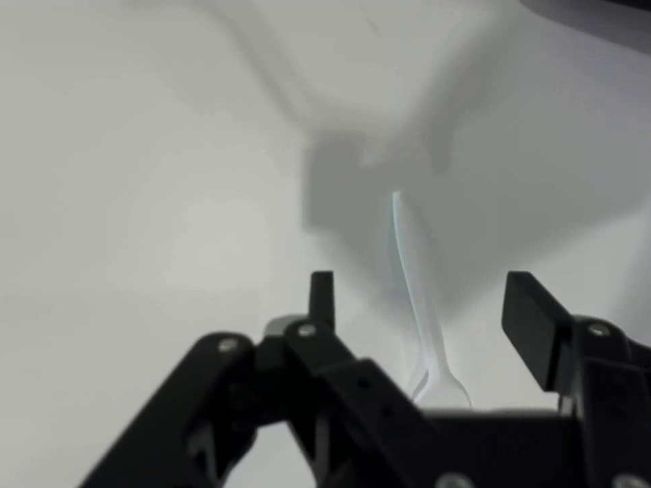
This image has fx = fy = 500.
pixel (550, 145) depth from viewpoint:
22 cm.
the white spoon range from camera:
23 cm.
